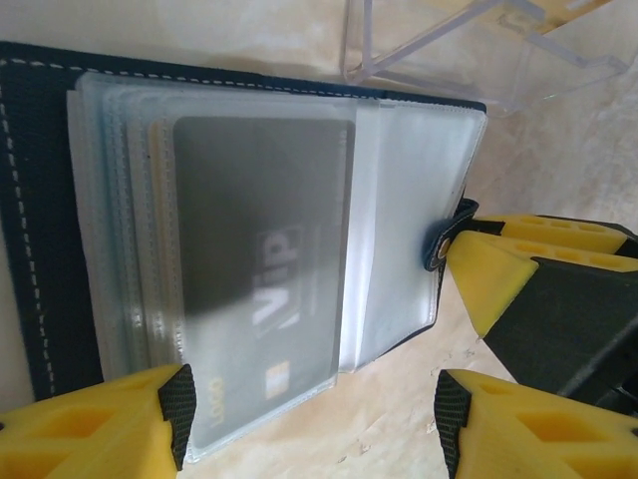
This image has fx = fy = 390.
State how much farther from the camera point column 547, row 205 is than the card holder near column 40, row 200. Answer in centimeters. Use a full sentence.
The depth offset of point column 547, row 205 relative to the card holder near column 40, row 200 is 17.7 cm.
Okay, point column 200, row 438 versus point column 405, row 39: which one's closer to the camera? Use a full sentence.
Measured from the camera, the closer of point column 200, row 438 and point column 405, row 39 is point column 200, row 438.
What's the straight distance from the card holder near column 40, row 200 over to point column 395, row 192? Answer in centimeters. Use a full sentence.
The Euclidean distance from the card holder near column 40, row 200 to point column 395, row 192 measures 10.0 cm.
